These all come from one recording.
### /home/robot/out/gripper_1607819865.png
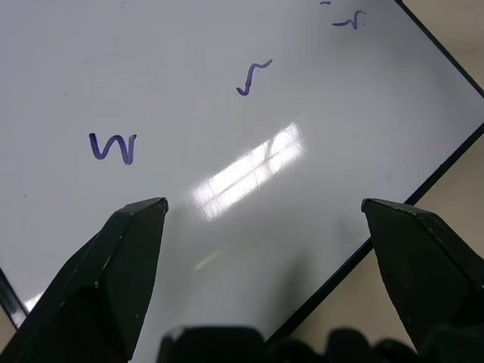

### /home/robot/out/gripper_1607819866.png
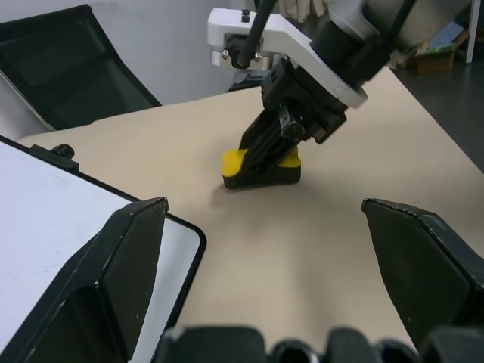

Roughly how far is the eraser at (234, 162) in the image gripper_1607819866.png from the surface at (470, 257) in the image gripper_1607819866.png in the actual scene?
approx 0.227m
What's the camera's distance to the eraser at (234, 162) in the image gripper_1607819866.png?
0.280m from the camera.
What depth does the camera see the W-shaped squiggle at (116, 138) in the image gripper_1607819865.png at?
0.140m or so.
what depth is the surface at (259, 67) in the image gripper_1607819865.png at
About 0.172m.
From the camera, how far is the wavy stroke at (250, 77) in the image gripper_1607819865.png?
Roughly 0.168m.
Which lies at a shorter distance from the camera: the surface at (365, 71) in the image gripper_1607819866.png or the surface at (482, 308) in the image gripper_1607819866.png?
The surface at (482, 308) in the image gripper_1607819866.png, by the look of it.
